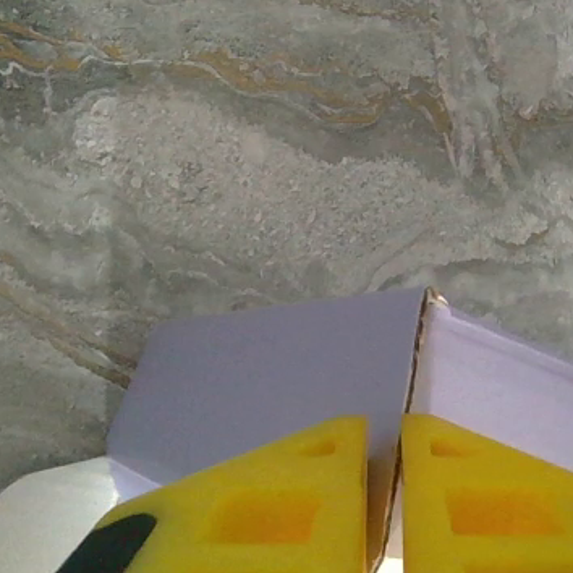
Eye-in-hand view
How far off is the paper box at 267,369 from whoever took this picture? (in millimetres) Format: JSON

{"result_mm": 130}

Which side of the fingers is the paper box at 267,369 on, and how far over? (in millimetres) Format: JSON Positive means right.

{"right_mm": -23}

